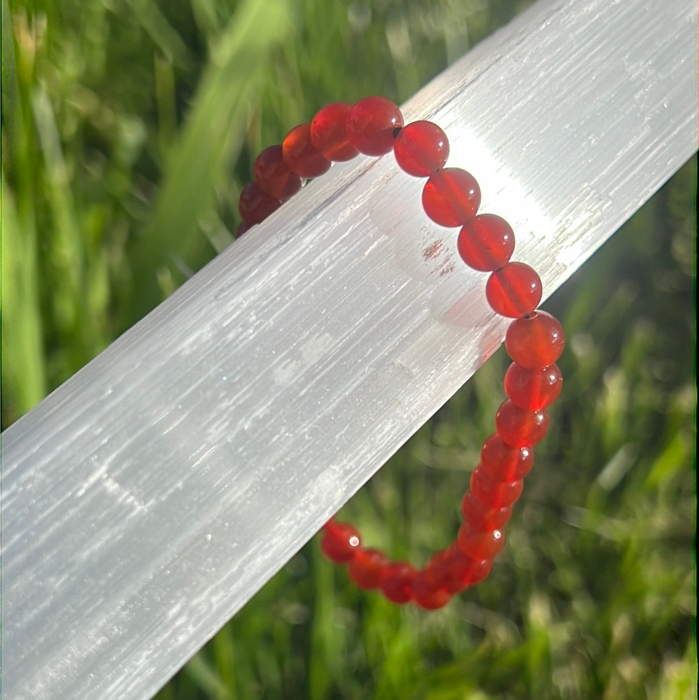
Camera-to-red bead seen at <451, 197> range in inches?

4.7

